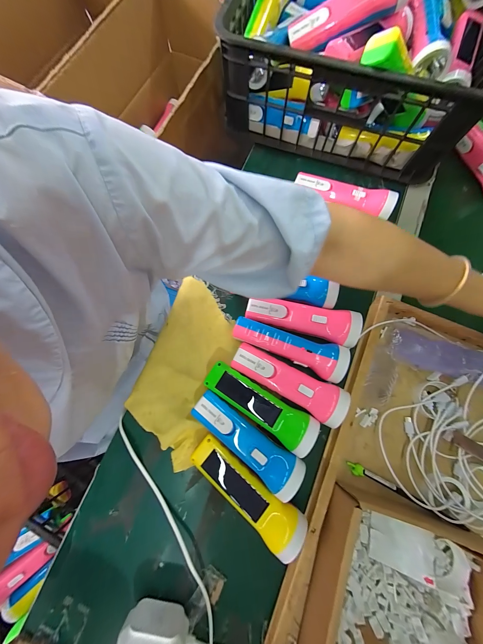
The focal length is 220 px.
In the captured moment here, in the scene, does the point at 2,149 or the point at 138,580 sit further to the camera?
the point at 138,580

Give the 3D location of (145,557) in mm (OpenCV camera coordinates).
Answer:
(-128, 315, 296)

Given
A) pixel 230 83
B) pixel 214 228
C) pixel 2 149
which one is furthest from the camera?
pixel 230 83

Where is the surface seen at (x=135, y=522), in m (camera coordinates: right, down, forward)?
(-0.145, 0.275, 0.304)

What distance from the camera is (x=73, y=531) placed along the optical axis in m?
0.303

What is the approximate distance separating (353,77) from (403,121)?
13.4 centimetres

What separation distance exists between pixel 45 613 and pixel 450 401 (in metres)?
0.601

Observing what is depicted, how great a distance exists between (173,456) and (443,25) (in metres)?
0.810

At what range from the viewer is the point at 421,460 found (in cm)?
30.1

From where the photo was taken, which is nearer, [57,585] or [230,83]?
[57,585]

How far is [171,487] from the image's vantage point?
0.309m

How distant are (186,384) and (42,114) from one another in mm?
302

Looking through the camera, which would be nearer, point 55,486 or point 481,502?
point 481,502

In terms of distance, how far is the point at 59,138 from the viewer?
107 mm

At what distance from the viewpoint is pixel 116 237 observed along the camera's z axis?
0.453ft

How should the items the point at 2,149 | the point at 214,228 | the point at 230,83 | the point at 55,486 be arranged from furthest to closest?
the point at 55,486 > the point at 230,83 > the point at 214,228 > the point at 2,149

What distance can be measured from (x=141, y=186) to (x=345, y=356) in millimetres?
298

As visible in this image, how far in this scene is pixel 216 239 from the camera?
17.0 cm

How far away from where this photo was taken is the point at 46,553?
408 mm

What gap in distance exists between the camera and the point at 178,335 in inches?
13.79

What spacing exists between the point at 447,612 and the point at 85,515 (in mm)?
474

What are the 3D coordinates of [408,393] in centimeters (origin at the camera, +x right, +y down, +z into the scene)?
(24.9, 10.7, 33.0)

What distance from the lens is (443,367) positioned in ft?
1.027
